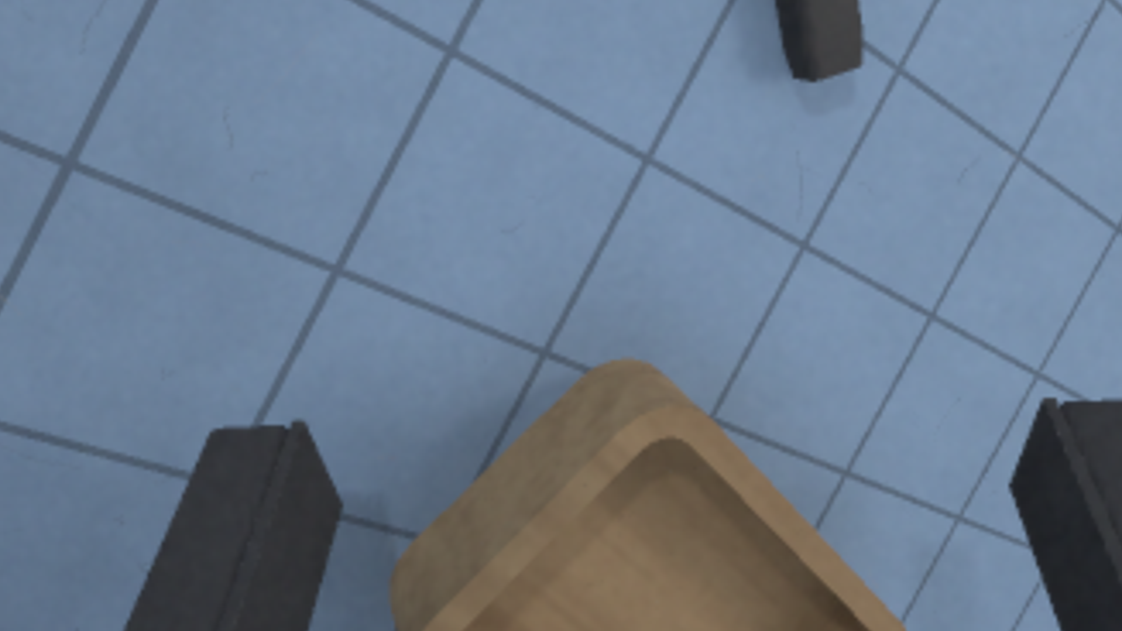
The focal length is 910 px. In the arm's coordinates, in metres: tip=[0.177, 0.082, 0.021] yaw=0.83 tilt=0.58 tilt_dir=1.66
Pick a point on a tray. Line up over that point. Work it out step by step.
Tray: pixel (643, 622)
Going straight down, the gripper lands at: (565, 333)
Error right in the image ≈ 0.013 m
Error up in the image ≈ -0.075 m
Image right, in the arm's axes = (cos(yaw), sin(yaw)) = (cos(0.83), sin(0.83)) = (0.675, 0.738)
Image up, in the arm's axes = (-sin(yaw), cos(yaw)) = (-0.738, 0.675)
Move = error right · image right + error up · image up = 0.013 · (0.675, 0.738) + (-0.075) · (-0.738, 0.675) = (0.064, -0.041) m
New position = tip + move = (0.177, 0.082) + (0.064, -0.041) = (0.241, 0.041) m
Distance to move = √(0.064² + (-0.041)²) = 0.076 m
Lined up to begin with (within 0.02 m)? 0.076 ≥ 0.02, so no
